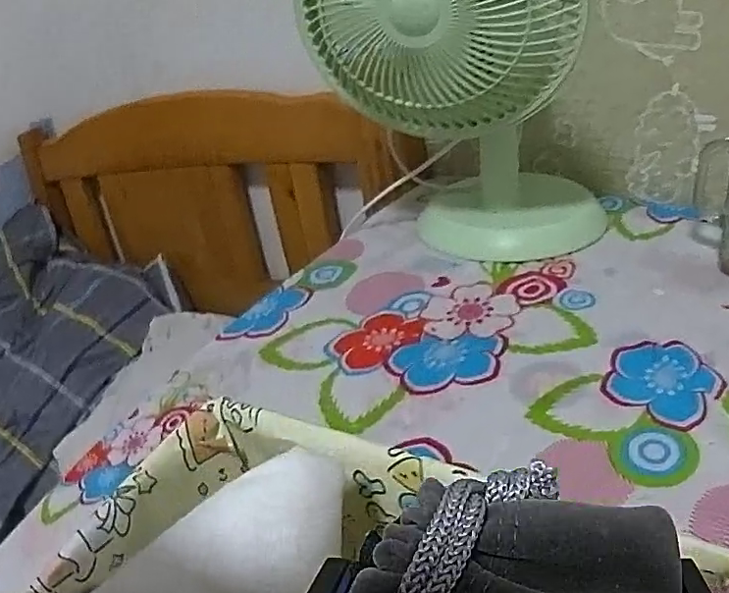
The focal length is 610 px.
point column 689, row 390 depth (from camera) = 12.4 inches
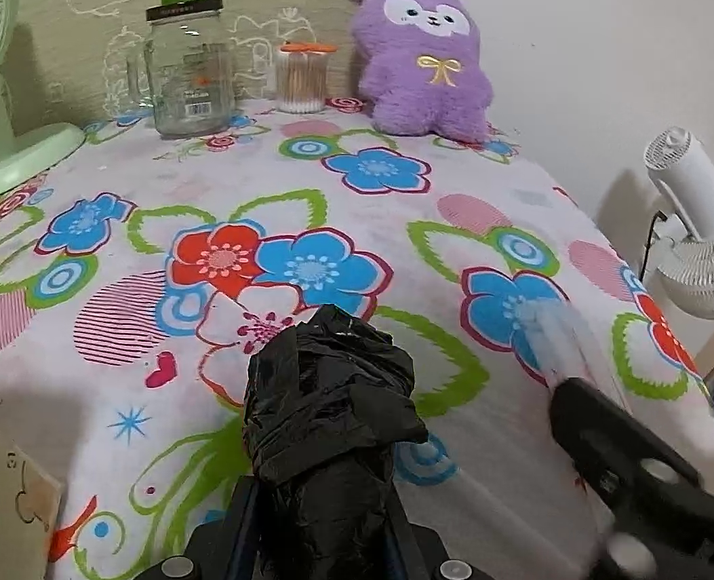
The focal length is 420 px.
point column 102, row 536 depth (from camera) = 4.0 inches
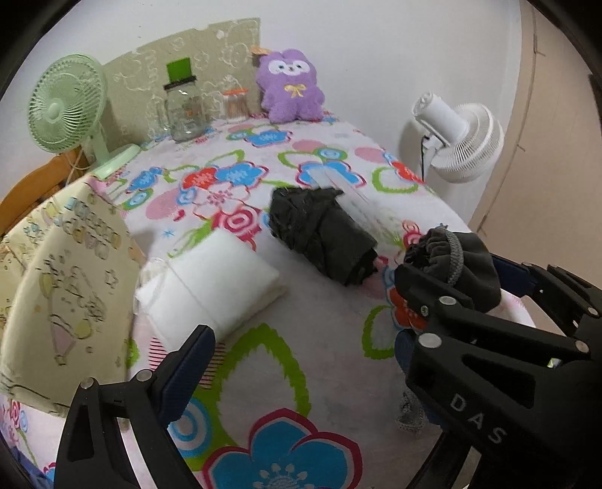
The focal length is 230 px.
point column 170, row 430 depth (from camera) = 3.7 inches
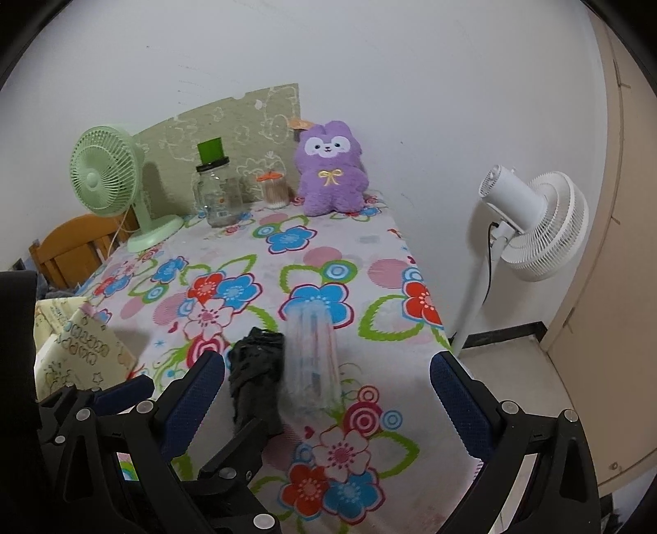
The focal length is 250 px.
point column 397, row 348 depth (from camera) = 8.5 inches
